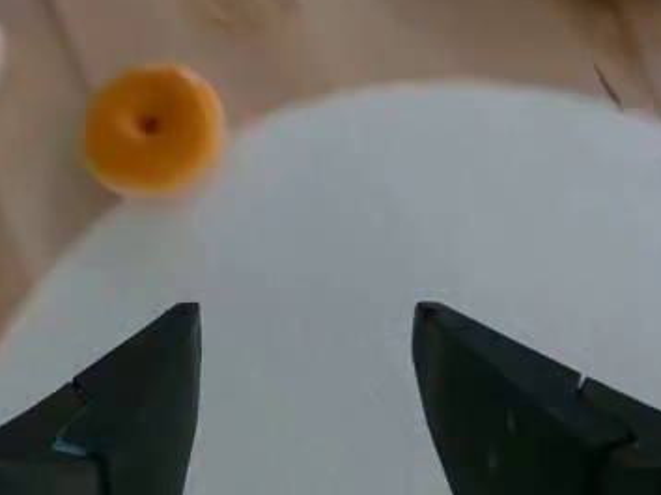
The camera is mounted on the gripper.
How far into the scene is the orange mini donut at column 155, row 116, counting from the camera? Roughly is fine.

About 210 millimetres.

Is the orange mini donut at column 155, row 116 small enough across to fit a 110 millimetres opening?

Yes.

